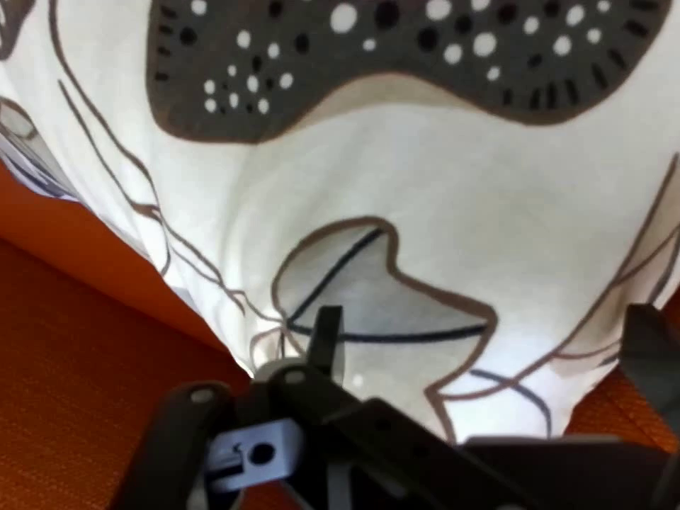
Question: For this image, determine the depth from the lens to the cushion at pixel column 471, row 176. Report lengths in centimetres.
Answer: 14.0 cm

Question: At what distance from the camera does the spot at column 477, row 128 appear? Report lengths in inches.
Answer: 5.4 in

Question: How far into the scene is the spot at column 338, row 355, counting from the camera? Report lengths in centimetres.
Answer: 13.6 cm

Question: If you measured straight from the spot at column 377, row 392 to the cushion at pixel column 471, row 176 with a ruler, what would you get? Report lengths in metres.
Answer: 0.075 m

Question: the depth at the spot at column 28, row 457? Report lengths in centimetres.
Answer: 27.3 cm

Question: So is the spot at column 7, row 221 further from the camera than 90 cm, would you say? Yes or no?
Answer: No

